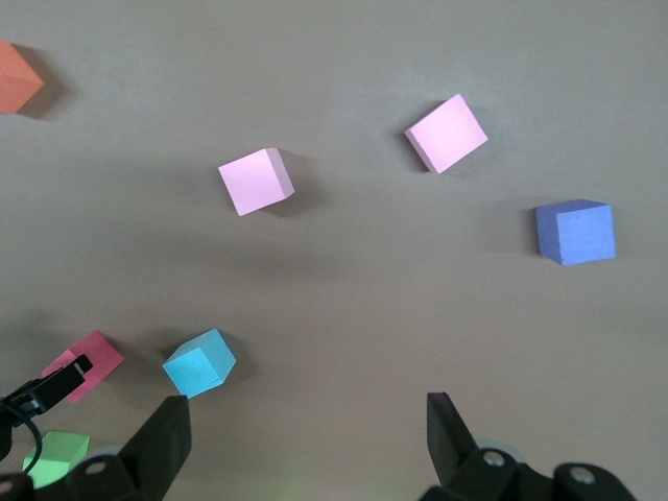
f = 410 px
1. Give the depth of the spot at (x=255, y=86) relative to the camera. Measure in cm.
48.4 centimetres
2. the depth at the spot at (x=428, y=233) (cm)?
51.4 centimetres
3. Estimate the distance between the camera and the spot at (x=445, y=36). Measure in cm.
45.5 centimetres
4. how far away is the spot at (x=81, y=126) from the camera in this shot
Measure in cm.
51.2 centimetres
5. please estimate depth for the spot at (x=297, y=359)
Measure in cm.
57.4 centimetres
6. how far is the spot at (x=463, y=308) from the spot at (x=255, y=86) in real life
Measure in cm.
38.6 centimetres
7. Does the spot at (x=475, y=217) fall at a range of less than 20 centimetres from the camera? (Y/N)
N
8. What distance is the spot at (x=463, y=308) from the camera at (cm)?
53.6 centimetres
